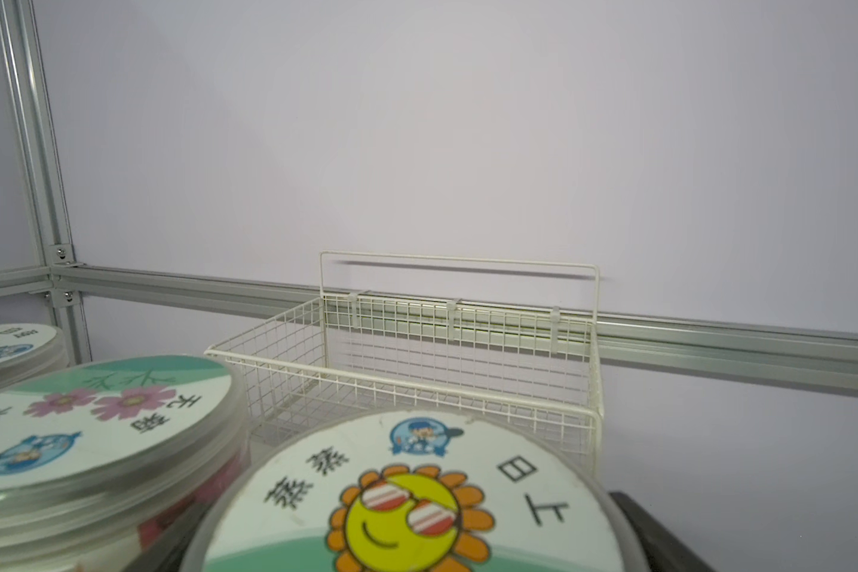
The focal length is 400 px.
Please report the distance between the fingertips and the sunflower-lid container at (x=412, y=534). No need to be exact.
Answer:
It's 0.03 m.
